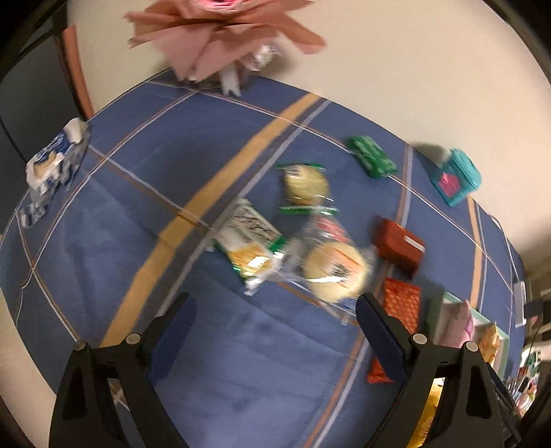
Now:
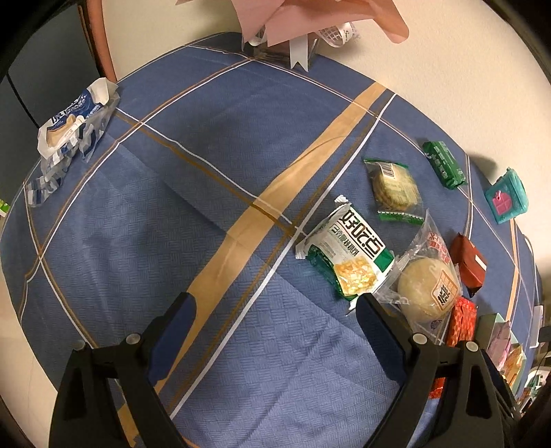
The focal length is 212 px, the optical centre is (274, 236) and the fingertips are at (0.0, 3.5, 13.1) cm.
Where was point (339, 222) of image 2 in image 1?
[235, 219]
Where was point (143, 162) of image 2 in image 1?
[106, 189]
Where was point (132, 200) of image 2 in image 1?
[98, 218]
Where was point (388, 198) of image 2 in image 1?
[294, 195]
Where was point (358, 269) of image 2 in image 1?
[253, 254]
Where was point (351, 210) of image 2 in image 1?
[246, 208]
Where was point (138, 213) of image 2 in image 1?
[103, 228]
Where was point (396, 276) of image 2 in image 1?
[297, 260]
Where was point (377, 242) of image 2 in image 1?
[271, 232]
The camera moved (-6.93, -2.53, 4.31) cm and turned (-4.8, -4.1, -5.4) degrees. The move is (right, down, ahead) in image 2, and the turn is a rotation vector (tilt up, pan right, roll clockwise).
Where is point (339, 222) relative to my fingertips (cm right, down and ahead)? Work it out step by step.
Same point in image 1: (235, 219)
Lens distortion: small
With the camera's turn undone = (235, 219) rotated by (4.8, 4.1, 5.4) degrees = (253, 198)
Shift in x = 253 - 339 = -86 px
Pixels from centre = 253 - 274 = -21 px
Depth = (focal length * move right - pixels from centre * move ahead) / shift = (212 * (-6.93) - (-21) * 4.31) / (-86) = (-1469.16 - (-90.51)) / (-86) = -1378.65 / (-86) = 16.0 cm
Right of the camera ~ 5.1 cm
Down from the camera ~ -1.1 cm
Offset = (right, down, depth) - fingertips = (5.1, -1.1, 16.0) - (0.0, 3.5, 13.1) = (5.1, -4.6, 2.9) cm
Would the fingertips close on that exact spot? no
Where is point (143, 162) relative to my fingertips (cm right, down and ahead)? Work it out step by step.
Same point in image 1: (106, 189)
Lens distortion: too large to triangulate
Depth by eye ~ 18.6 cm
Right of the camera ~ -14.1 cm
Down from the camera ~ -8.0 cm
Offset = (right, down, depth) - fingertips = (-14.1, -8.0, 18.6) - (0.0, 3.5, 13.1) = (-14.1, -11.5, 5.5) cm
Would the fingertips close on that exact spot? no
